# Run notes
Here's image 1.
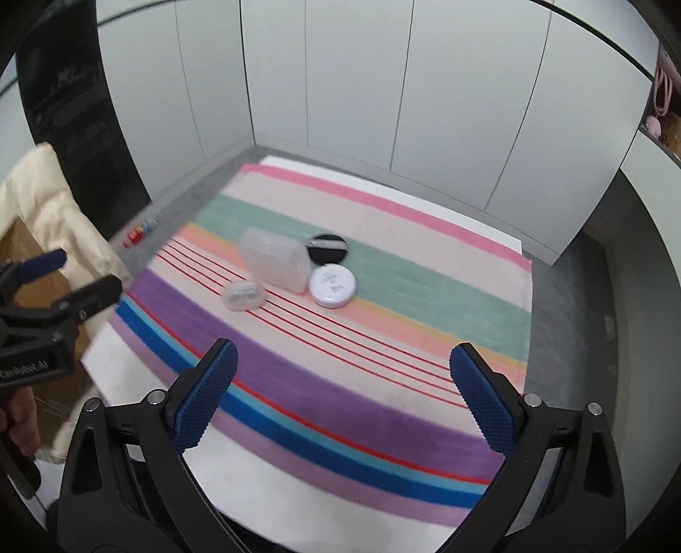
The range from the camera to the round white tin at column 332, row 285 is 0.316 m.
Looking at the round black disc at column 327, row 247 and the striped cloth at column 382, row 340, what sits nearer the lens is the striped cloth.
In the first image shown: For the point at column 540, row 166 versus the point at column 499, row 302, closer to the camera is the point at column 499, row 302.
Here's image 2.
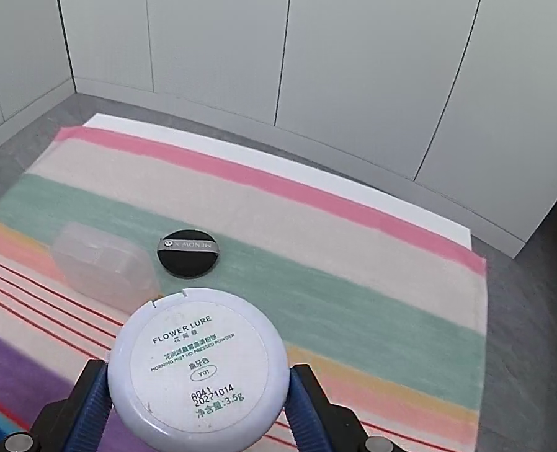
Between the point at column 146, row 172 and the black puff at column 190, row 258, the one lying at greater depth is the point at column 146, row 172.
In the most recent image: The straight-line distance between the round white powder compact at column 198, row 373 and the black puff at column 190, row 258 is 0.242 m.
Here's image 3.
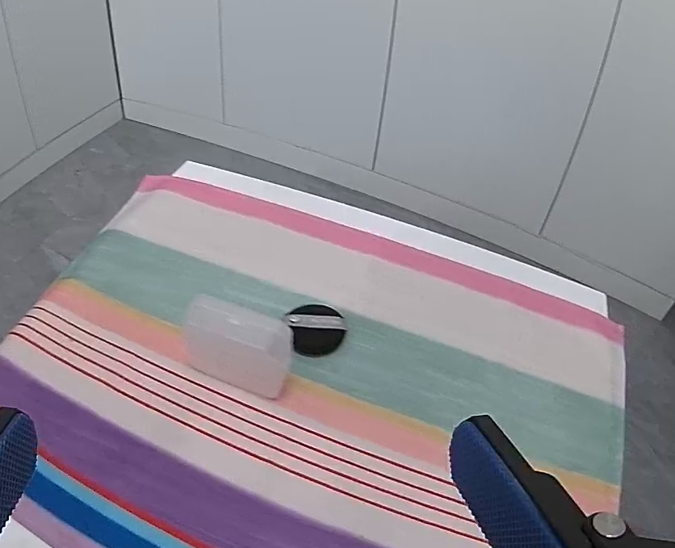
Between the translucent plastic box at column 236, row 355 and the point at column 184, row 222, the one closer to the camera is the translucent plastic box at column 236, row 355.
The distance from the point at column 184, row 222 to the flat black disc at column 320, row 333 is 0.210 m.
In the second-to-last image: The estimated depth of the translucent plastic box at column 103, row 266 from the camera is 0.243 m.
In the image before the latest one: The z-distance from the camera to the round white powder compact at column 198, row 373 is 0.104 m.
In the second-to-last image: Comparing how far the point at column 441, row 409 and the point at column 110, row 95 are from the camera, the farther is the point at column 110, row 95.
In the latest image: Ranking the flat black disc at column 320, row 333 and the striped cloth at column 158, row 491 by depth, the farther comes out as the flat black disc.
